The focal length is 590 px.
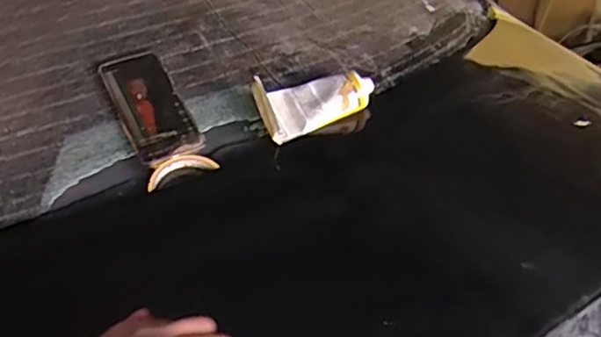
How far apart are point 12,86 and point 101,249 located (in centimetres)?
25.6

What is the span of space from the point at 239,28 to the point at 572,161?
0.450 metres

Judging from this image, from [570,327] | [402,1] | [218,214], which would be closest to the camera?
[570,327]

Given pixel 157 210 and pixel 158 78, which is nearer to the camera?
pixel 157 210

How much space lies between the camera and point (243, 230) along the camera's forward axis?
59.2cm

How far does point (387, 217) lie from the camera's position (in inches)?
23.07

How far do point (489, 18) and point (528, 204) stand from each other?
47.3 cm

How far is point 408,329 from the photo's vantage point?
49.5 centimetres

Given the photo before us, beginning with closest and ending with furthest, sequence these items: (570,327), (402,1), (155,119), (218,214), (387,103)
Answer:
(570,327), (218,214), (155,119), (387,103), (402,1)

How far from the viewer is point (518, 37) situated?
902 mm

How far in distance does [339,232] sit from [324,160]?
11.7 cm

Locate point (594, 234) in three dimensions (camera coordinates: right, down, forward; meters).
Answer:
(0.290, 0.065, 0.580)

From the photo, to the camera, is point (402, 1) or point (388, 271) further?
point (402, 1)

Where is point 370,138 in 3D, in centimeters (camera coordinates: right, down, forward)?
(8.2, -3.6, 69.3)

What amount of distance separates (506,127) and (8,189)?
0.568m

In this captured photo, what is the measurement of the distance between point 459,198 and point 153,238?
0.315m

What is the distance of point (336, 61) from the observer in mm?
792

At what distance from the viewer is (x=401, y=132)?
0.693 m

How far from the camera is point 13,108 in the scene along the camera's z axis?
0.685m

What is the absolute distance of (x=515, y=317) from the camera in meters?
0.504

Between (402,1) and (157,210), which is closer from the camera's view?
(157,210)

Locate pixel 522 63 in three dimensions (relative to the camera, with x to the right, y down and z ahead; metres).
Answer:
(0.317, -0.150, 0.841)

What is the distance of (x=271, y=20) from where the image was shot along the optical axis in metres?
0.814
